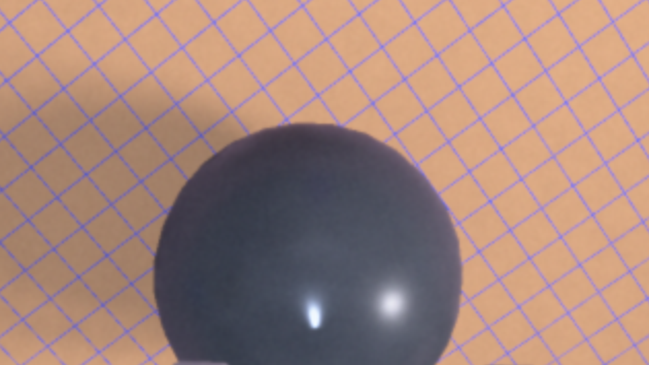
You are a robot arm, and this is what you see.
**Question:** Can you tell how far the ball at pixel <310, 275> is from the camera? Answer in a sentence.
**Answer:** From the lens, the ball at pixel <310, 275> is about 0.132 meters away.

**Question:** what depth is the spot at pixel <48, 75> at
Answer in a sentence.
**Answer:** The distance between the camera and the spot at pixel <48, 75> comes out to 0.177 meters.

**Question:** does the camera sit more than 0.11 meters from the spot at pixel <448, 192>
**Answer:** Yes

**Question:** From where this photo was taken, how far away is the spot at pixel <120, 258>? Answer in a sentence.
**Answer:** Looking through the camera, the spot at pixel <120, 258> is about 0.187 meters away.

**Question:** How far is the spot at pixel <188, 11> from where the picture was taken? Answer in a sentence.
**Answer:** In this image, the depth of the spot at pixel <188, 11> is roughly 0.176 meters.

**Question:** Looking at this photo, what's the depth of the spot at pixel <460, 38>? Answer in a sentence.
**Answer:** Relative to the camera, the spot at pixel <460, 38> sits at a depth of 0.181 meters.

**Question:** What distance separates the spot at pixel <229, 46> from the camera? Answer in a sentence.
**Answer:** The estimated depth of the spot at pixel <229, 46> from the camera is 0.179 meters.

